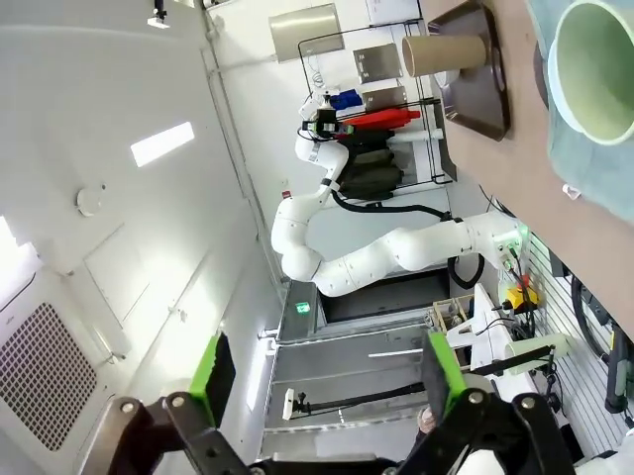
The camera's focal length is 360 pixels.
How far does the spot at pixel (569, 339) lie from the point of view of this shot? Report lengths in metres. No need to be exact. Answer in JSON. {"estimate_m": 0.72}
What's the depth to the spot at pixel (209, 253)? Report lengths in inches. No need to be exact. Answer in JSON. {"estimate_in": 136}
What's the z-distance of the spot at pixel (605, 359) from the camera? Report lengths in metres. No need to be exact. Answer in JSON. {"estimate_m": 0.54}
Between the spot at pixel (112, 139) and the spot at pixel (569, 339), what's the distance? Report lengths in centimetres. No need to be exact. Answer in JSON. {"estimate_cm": 272}
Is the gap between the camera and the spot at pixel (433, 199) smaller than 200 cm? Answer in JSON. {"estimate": false}
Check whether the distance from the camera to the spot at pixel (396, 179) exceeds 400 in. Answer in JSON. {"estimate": false}
